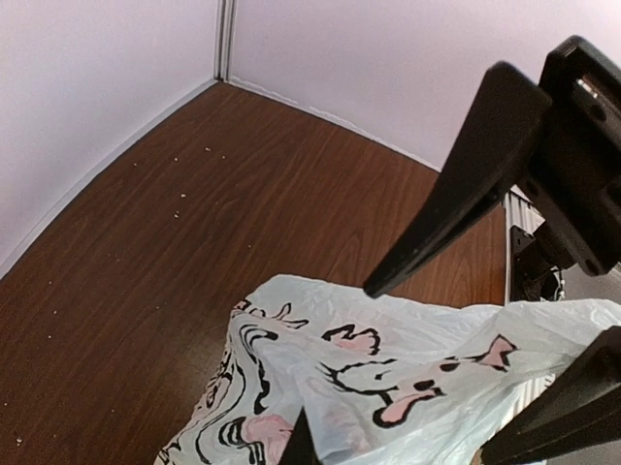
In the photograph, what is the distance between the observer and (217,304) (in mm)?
384

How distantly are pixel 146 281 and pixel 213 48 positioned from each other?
1.810ft

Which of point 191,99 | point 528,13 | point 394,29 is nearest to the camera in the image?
point 528,13

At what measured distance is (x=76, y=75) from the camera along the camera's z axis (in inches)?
13.42

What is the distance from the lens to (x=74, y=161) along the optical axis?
1.358ft

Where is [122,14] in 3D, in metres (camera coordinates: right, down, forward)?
(-0.303, -0.353, 0.356)

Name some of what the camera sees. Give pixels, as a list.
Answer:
- printed plastic bag (387, 378)

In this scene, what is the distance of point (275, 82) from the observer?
68.6 centimetres

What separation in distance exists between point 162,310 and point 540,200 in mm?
389

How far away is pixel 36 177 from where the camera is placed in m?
0.351

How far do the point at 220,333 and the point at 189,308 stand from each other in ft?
0.164

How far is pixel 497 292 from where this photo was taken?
1.604ft

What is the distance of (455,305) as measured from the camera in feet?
1.491

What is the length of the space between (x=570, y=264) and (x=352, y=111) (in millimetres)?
526

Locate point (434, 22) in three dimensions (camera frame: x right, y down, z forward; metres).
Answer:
(0.206, -0.393, 0.469)

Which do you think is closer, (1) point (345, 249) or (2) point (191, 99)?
(1) point (345, 249)

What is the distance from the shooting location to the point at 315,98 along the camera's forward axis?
0.680m

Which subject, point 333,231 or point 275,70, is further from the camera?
point 275,70
